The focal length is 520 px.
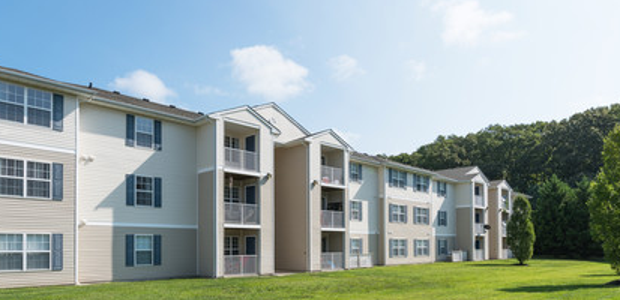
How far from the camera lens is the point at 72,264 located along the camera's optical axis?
19.8 meters

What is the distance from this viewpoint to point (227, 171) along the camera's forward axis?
24.0m

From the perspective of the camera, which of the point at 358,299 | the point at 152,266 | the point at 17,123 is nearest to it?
the point at 358,299

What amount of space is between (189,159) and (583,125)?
185 ft

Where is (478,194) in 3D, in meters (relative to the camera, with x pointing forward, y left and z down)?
(45.80, -14.72, 3.88)

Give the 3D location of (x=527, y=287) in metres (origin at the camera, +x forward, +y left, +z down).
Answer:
(17.93, -7.45, 4.70)

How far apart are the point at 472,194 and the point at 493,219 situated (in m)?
5.39

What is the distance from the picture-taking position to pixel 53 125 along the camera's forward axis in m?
19.7

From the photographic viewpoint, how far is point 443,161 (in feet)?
224

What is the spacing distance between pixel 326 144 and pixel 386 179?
8.16 meters

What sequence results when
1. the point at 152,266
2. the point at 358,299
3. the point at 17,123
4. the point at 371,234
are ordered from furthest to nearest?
the point at 371,234
the point at 152,266
the point at 17,123
the point at 358,299

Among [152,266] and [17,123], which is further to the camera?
[152,266]

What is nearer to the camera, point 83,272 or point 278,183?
point 83,272

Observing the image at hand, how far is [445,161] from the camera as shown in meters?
68.2

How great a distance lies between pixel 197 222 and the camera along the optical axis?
80.4 ft

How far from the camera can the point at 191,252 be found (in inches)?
949

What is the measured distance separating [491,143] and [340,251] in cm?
4605

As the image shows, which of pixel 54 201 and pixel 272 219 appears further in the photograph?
pixel 272 219

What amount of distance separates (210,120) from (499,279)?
46.6 ft

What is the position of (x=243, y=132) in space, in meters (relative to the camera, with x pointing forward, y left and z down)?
(26.51, 3.35, -0.87)

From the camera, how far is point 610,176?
787 inches

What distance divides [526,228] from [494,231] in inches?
460

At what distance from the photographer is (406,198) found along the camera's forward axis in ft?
126
